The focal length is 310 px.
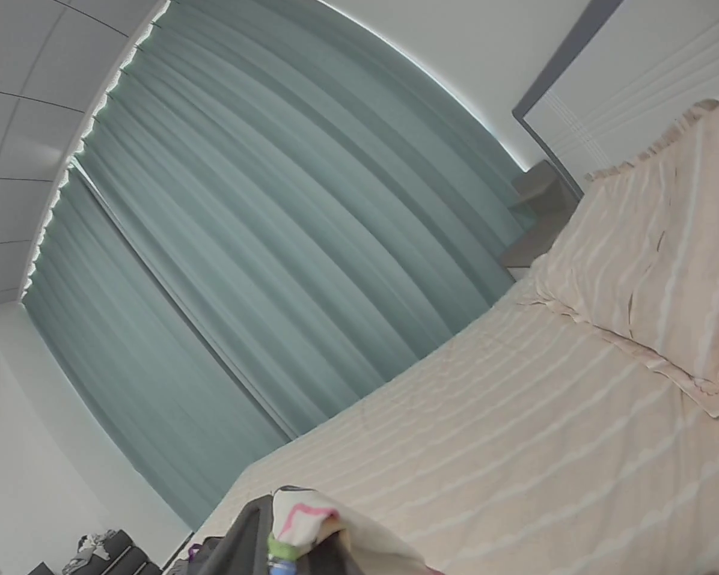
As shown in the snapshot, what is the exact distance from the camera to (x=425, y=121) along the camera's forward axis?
138.9cm

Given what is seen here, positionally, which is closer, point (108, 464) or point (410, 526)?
point (410, 526)

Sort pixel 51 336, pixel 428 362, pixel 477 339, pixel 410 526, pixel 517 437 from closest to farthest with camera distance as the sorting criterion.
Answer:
pixel 410 526
pixel 517 437
pixel 477 339
pixel 428 362
pixel 51 336

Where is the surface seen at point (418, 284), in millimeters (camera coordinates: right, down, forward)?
(270, -16, 1460)

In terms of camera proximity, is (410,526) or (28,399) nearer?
(410,526)

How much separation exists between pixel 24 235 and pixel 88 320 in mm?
978

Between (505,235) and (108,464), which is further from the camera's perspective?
(108,464)

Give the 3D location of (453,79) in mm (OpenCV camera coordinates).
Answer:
(425, -855, 1213)

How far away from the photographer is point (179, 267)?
157.9 centimetres

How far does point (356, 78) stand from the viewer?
54.34 inches

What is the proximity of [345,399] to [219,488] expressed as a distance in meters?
1.262

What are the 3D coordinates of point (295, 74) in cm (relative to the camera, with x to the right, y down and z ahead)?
(-25.3, -106.3, 139.5)

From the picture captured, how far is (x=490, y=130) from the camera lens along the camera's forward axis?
132.5 cm

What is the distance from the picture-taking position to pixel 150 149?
152.6 cm

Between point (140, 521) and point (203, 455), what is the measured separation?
911mm

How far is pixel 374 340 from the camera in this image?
150.6cm

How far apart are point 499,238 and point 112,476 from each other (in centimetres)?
308.5

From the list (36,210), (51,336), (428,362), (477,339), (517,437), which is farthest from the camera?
(51,336)

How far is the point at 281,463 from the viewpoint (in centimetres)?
115.8

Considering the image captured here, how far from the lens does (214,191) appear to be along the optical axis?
1.511 m

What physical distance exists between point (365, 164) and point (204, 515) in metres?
2.687

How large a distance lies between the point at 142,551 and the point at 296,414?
1783mm

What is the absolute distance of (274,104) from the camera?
1424mm
